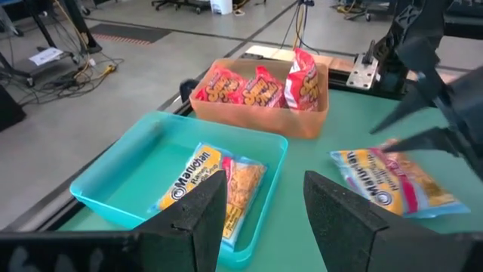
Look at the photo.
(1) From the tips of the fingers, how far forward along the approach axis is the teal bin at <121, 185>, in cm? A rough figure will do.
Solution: about 25 cm
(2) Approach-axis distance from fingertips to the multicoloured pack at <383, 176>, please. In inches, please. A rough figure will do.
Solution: about 8 in
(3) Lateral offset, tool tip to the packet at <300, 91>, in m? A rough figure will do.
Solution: right 0.09 m
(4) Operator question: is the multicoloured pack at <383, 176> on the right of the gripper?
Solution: yes
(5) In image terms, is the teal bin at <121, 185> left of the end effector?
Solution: yes
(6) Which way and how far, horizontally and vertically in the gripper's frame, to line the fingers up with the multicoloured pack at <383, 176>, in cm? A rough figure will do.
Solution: right 18 cm, then down 11 cm
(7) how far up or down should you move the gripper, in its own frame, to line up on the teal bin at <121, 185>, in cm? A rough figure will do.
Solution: down 15 cm
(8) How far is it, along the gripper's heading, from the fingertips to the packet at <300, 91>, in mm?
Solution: about 326 mm
